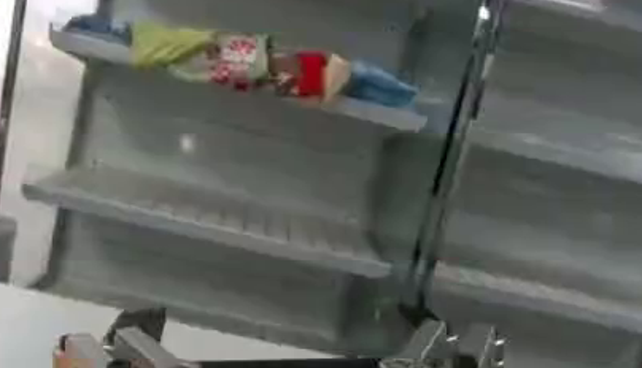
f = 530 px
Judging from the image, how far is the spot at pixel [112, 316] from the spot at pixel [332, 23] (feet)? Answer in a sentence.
My estimate is 4.1 feet.
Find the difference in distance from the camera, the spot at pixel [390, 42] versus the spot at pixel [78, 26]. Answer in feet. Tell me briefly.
Roughly 1.2 feet.
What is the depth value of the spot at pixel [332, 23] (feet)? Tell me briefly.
Around 5.2 feet.
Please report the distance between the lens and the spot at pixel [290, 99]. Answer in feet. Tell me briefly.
3.9 feet, roughly.
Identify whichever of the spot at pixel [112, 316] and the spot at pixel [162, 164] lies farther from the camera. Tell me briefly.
The spot at pixel [162, 164], I'd say.
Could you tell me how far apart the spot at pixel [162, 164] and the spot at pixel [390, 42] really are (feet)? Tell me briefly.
approx 2.5 feet
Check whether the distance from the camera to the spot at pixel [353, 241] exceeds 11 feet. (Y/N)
N
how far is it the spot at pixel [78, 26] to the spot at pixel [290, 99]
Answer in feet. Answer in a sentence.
That's roughly 1.8 feet.
